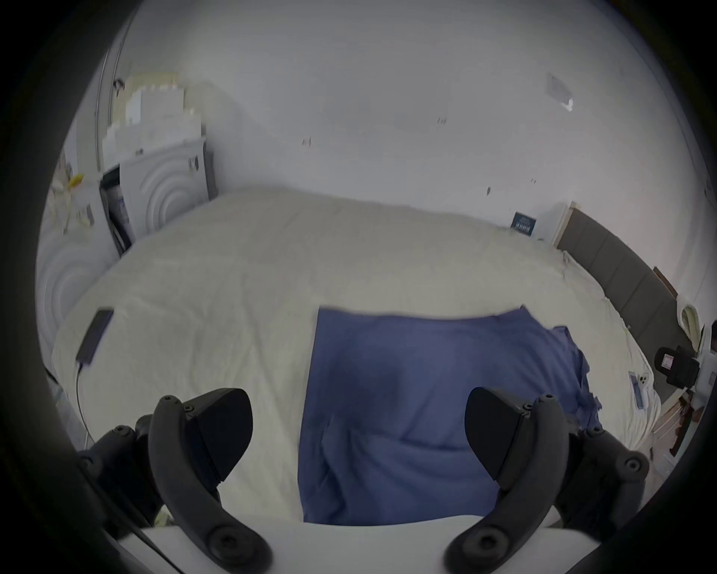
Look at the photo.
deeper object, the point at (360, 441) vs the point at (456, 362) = point at (456, 362)
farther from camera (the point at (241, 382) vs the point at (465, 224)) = point at (465, 224)
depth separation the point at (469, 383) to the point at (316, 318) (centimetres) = 7.6
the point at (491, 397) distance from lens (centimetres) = 7.0
